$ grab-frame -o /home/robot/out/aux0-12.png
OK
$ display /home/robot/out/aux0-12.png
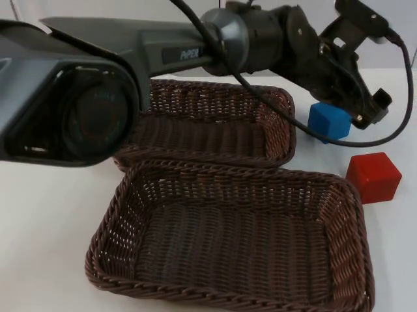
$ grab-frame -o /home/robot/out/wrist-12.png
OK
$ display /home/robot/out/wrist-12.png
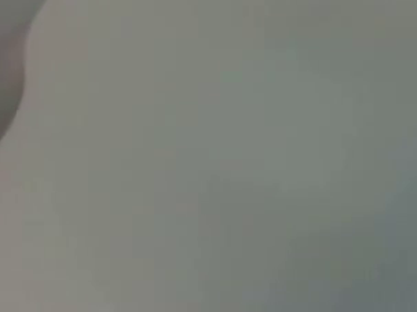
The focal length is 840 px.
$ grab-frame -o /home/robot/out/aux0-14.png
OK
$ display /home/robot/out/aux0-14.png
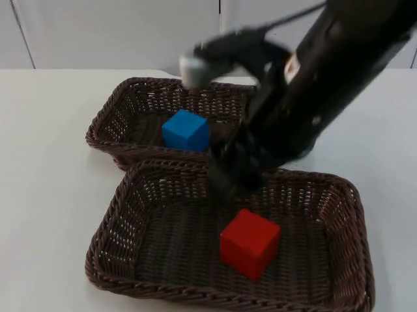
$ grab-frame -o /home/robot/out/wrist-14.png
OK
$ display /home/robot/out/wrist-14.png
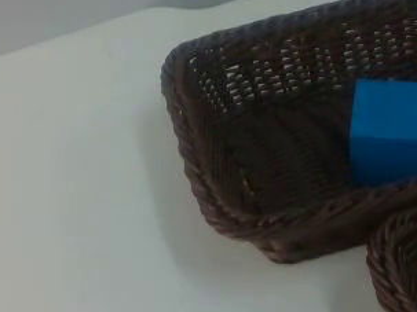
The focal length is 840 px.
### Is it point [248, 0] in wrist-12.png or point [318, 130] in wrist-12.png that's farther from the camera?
Probably point [248, 0] in wrist-12.png.

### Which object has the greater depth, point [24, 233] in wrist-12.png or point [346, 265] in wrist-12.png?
The farther one is point [24, 233] in wrist-12.png.

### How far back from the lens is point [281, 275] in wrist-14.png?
Its depth is about 537 millimetres.

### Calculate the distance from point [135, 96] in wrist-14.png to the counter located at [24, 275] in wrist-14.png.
~181 millimetres

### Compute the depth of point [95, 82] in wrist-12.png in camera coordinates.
311 millimetres or so.

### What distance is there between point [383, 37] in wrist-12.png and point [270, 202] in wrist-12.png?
Best guess: 74 millimetres.

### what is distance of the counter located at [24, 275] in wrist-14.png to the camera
The depth is 571 millimetres.

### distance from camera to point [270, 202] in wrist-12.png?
Point [270, 202] in wrist-12.png sits about 261 millimetres away.

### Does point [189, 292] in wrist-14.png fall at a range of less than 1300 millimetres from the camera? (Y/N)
Y.

